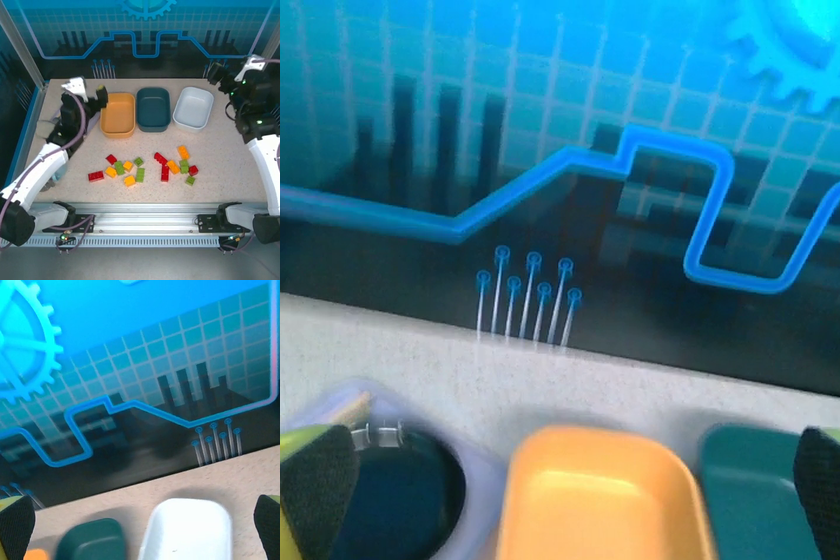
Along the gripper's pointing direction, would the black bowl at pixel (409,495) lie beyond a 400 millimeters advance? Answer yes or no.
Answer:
no
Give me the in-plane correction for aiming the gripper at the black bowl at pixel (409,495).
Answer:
It needs 144 millimeters to the left and 275 millimeters down.
